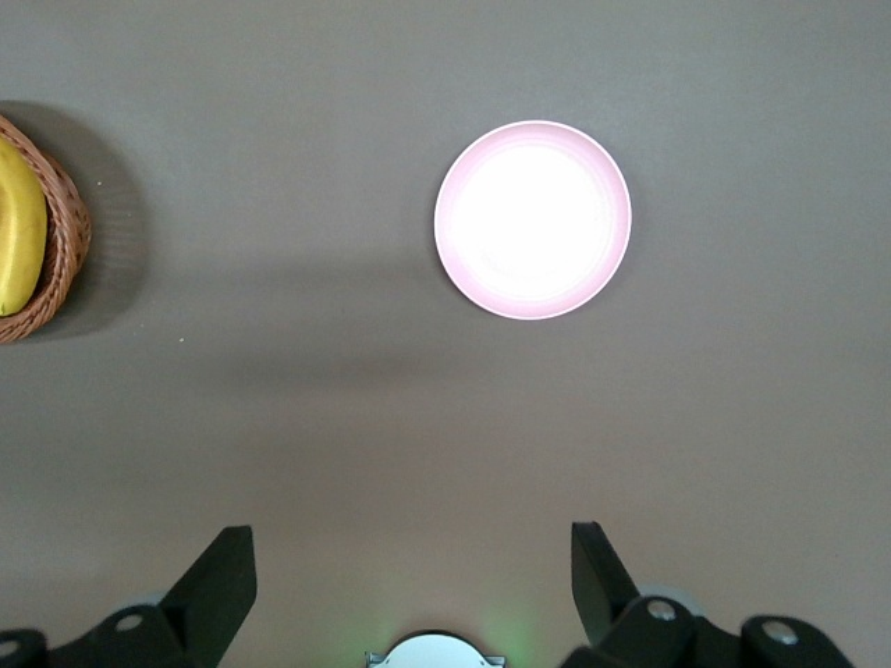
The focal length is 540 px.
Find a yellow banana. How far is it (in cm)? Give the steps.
Position in the image: (22, 202)
Edge pixels: (23, 160), (23, 306)
Size in the image = 306 - 160 = 146 px
True size ≈ 14.5 cm
Distance from the camera = focal length · true size / size in the image = 540 · 14.5 / 146 = 53.6 cm
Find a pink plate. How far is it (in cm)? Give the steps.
Position in the image: (533, 205)
Edge pixels: (532, 121), (532, 319)
Size in the image = 319 - 121 = 198 px
True size ≈ 19.9 cm
Distance from the camera = focal length · true size / size in the image = 540 · 19.9 / 198 = 54.3 cm
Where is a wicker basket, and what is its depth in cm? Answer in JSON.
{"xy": [66, 212], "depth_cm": 51.1}
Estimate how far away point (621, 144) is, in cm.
54.1
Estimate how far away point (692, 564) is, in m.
0.663
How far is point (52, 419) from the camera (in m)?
0.644
